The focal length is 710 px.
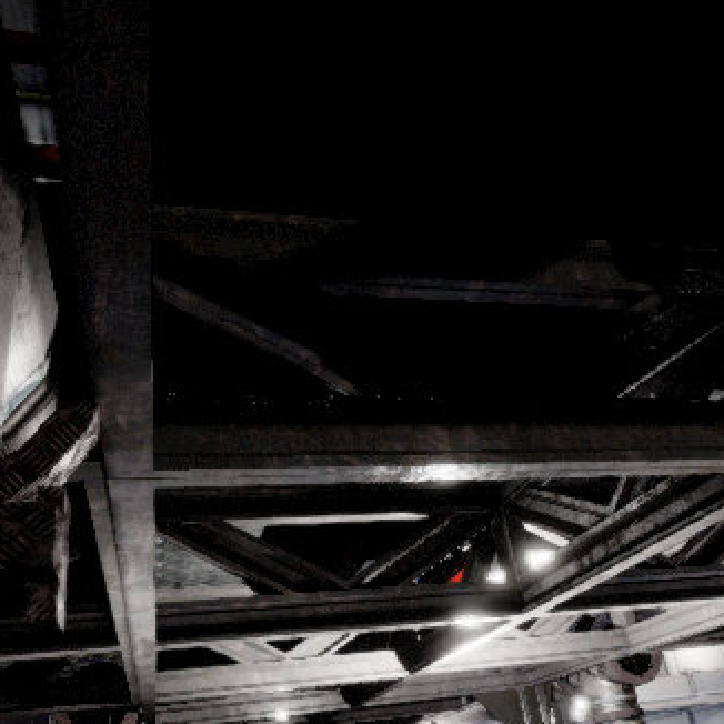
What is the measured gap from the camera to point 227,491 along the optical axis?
3.71 m

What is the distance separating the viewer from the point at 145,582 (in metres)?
2.32

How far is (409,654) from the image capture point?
5415 millimetres

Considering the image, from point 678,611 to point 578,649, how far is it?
2.99ft

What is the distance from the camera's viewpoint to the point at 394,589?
3625 millimetres

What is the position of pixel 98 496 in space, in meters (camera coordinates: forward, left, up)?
(1.67, 0.63, -0.33)

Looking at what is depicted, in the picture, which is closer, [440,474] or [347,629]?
[440,474]

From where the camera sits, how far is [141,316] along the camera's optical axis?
43.6 inches

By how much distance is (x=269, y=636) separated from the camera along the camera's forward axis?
3347 millimetres

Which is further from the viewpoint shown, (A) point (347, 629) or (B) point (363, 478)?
(A) point (347, 629)

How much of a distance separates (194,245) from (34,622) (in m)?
1.46

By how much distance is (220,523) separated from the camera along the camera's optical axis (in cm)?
359

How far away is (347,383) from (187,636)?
1988mm

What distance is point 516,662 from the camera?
5.59m

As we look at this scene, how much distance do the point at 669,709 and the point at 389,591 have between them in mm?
35962

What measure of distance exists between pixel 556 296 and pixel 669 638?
4378mm

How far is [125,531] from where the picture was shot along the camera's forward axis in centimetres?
189

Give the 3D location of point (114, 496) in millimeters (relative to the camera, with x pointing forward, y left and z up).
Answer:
(1681, 594, -327)

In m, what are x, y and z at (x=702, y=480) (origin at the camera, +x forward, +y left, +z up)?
(2.59, -1.26, -0.45)

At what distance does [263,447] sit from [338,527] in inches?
117
